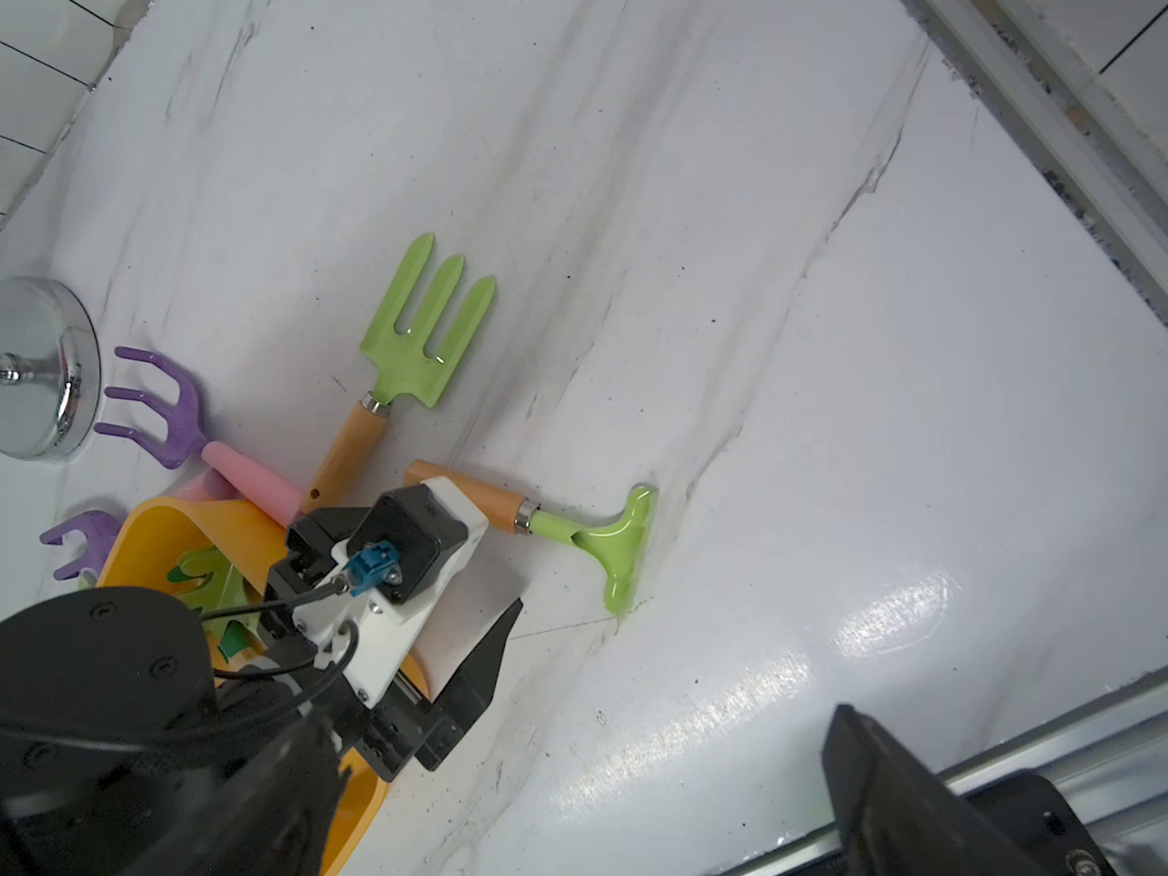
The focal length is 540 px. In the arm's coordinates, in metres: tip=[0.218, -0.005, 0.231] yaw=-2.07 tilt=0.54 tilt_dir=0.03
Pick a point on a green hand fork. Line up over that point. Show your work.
Green hand fork: pixel (420, 333)
Where the gripper would land: (704, 533)
Gap right in the picture ≈ -0.183 m
Gap up in the picture ≈ 0.113 m
Picture right, in the arm's axes = (cos(yaw), sin(yaw)) = (cos(-2.07), sin(-2.07)) = (-0.479, -0.878)
Picture up, in the arm's axes = (-sin(yaw), cos(yaw)) = (0.878, -0.479)
Move = gap right × picture right + gap up × picture up = -0.183 × (-0.479, -0.878) + 0.113 × (0.878, -0.479) = (0.187, 0.107) m
New position = tip + move = (0.218, -0.005) + (0.187, 0.107) = (0.405, 0.102) m
Length of the move = √(0.187² + 0.107²) = 0.215 m
Lined up to begin with (within 0.02 m)? 0.215 ≥ 0.02, so no
